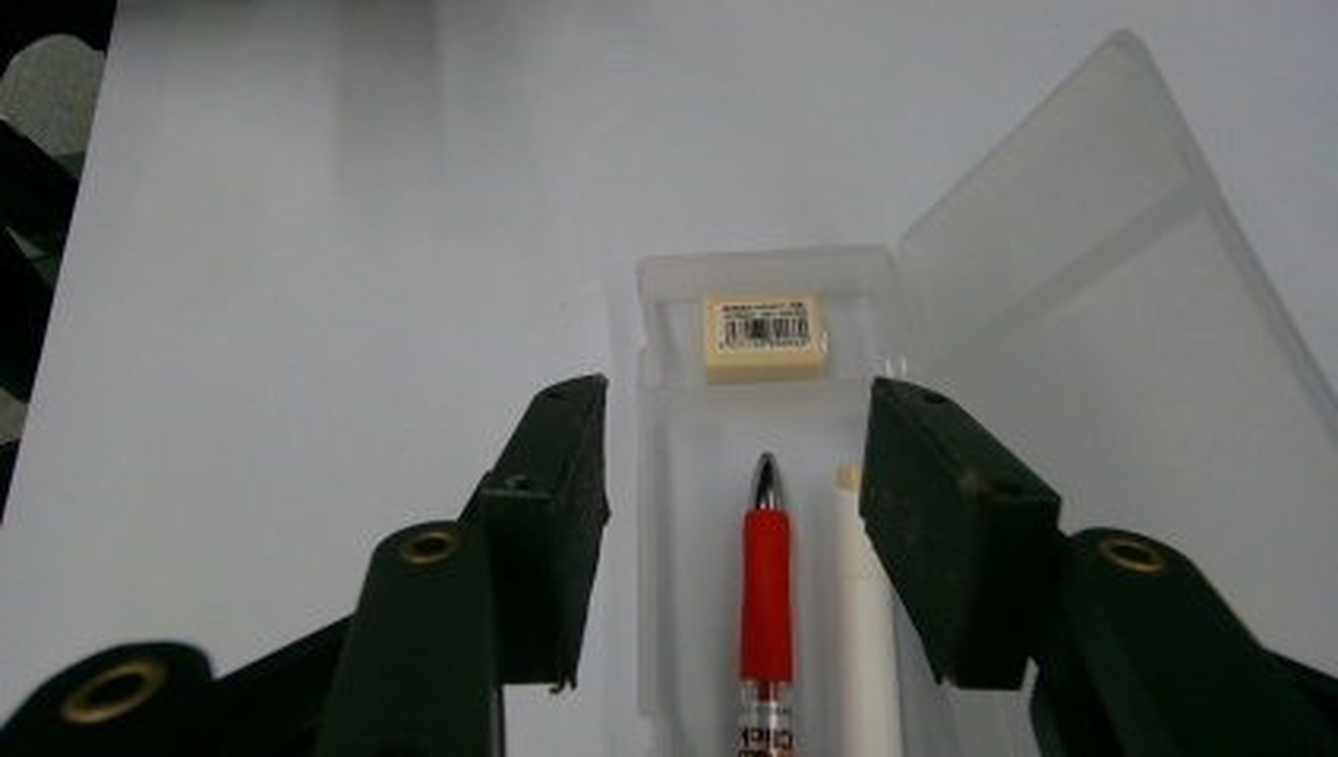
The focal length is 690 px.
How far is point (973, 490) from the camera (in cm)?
6.8
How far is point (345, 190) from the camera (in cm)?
23.8
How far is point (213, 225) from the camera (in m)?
0.23
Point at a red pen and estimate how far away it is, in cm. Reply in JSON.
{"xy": [765, 629], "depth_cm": 15.3}
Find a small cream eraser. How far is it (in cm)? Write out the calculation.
Position in the image: (765, 332)
Edge pixels: (705, 337), (825, 337)
Size in pixels = 825 - 705 = 120 px
Real size ≈ 3.2 cm
Distance = focal length * real size / size in pixels = 690 * 3.2 / 120 = 18.4 cm
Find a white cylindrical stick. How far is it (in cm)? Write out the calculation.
Position in the image: (866, 641)
Edge pixels: (837, 614), (891, 610)
Size in pixels = sqrt((891 - 837)^2 + (614 - 610)^2) = 54 px
Real size ≈ 1.2 cm
Distance = focal length * real size / size in pixels = 690 * 1.2 / 54 = 15.3 cm
